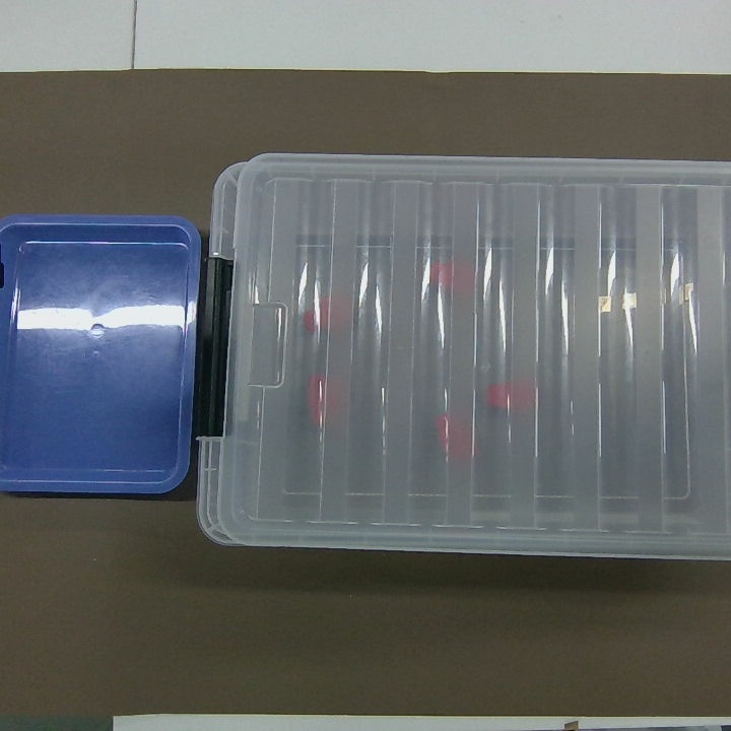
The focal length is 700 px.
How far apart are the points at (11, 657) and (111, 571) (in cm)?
15.0
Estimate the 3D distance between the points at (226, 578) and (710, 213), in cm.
67.7
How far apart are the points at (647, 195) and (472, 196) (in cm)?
17.5
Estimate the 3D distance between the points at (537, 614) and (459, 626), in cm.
9.3
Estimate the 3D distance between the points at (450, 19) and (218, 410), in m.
0.600
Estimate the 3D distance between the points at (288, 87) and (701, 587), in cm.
80.2
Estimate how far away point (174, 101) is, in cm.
89.4
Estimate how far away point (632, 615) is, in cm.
82.1
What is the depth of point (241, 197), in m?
0.698
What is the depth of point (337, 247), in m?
0.700
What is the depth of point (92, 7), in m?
0.916
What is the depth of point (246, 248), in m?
0.696
